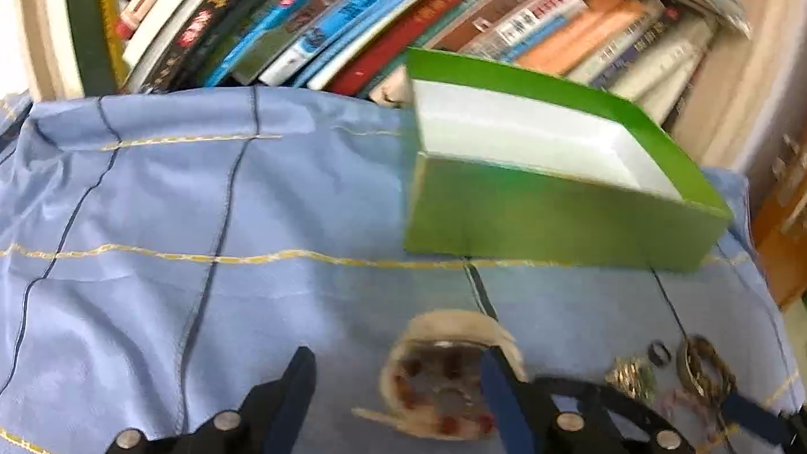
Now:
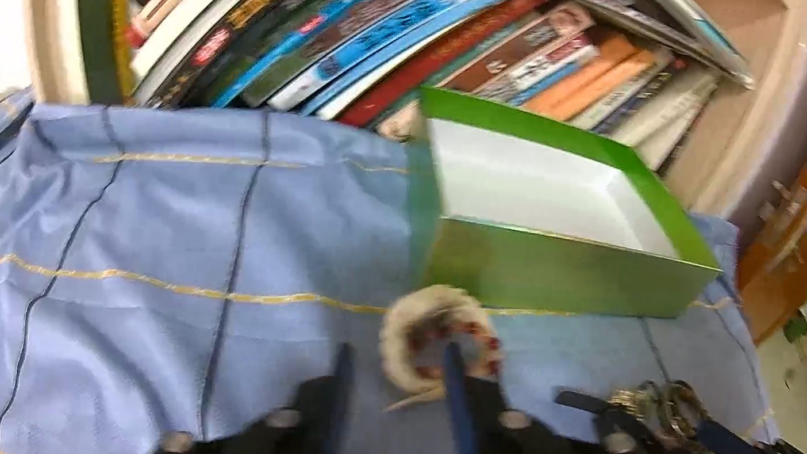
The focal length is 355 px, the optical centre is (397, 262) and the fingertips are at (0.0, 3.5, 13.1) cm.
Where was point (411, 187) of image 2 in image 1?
[403, 148]
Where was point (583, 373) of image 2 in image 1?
[594, 327]
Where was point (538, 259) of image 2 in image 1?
[535, 204]
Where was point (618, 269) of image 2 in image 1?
[623, 214]
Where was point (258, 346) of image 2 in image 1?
[242, 304]
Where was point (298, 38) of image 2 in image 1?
[280, 12]
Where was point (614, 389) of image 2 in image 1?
[628, 344]
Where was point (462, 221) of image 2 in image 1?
[447, 160]
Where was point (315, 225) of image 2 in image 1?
[304, 188]
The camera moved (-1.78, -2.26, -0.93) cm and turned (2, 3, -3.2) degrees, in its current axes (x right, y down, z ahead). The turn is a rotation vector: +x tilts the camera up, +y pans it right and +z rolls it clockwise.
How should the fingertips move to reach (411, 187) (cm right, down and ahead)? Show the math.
In image 1: (403, 148)
Lens distortion: too large to triangulate
Estimated depth ≈ 28.8 cm
Right of the camera = (x - centre x) · depth / focal length = (411 - 397) · 28.8 / 355 = 1.1 cm
Down from the camera = (y - centre y) · depth / focal length = (187 - 262) · 28.8 / 355 = -6.1 cm
From the fingertips = (right, down, depth) - fingertips = (1.1, -6.1, 28.8) - (0.0, 3.5, 13.1) = (1.1, -9.6, 15.7) cm
Between the fingers? no
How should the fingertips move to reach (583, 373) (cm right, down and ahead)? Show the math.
In image 1: (594, 327)
Lens distortion: too large to triangulate
Estimated depth ≈ 21.2 cm
Right of the camera ≈ 12.9 cm
Down from the camera ≈ 7.7 cm
From the fingertips = (right, down, depth) - fingertips = (12.9, 7.7, 21.2) - (0.0, 3.5, 13.1) = (12.9, 4.2, 8.1) cm
Between the fingers? no
